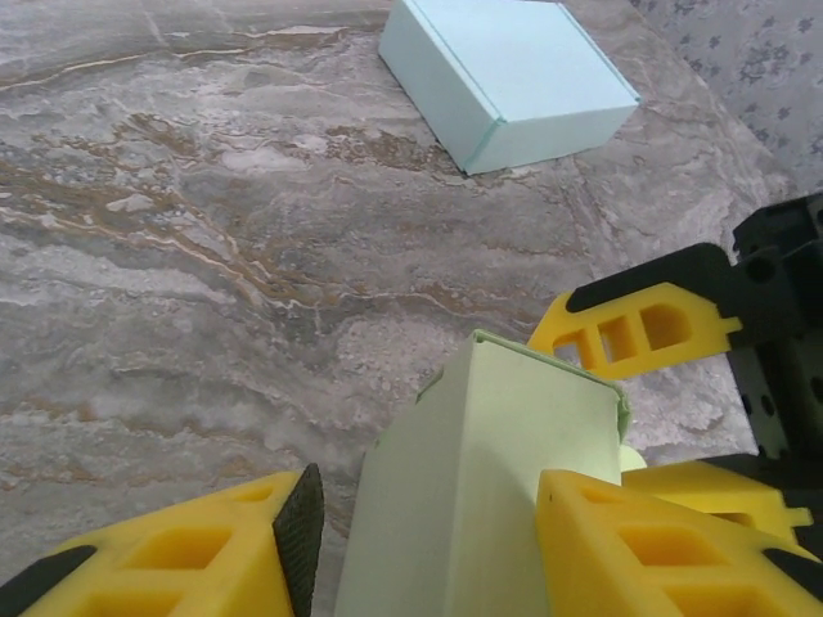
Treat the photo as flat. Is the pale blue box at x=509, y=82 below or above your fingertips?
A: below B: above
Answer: B
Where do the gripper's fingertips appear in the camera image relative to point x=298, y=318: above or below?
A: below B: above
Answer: A
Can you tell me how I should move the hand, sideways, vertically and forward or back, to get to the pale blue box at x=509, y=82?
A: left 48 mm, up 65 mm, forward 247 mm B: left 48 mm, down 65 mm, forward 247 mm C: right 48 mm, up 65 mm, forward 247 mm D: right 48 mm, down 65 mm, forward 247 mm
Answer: C
